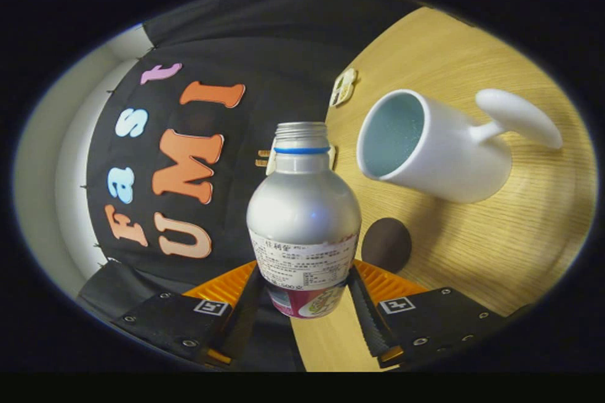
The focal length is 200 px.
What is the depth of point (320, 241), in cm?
9.2
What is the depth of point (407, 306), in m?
0.07
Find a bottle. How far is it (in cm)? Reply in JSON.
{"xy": [303, 220], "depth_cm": 9.0}
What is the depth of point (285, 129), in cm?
9.4
